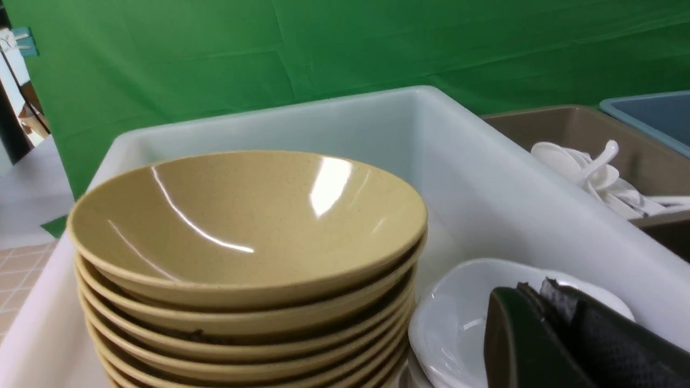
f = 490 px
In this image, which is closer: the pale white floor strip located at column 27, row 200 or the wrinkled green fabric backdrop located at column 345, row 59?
the wrinkled green fabric backdrop
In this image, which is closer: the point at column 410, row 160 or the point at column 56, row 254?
the point at column 56, row 254
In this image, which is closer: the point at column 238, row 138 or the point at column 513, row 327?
the point at column 513, row 327
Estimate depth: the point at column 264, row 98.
655mm
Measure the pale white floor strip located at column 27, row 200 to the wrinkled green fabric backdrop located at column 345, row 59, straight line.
589mm
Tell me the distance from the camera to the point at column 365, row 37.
632mm
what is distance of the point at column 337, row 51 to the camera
635mm
